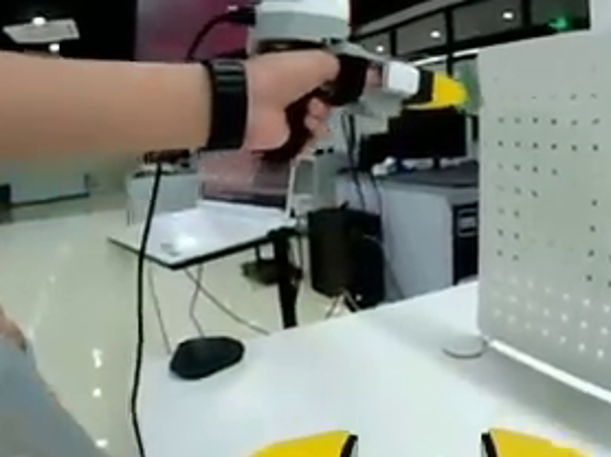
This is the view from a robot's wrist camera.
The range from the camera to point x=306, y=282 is 327 cm.
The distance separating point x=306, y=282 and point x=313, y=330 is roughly 263 cm.
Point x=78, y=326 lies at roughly 263 cm from the camera.
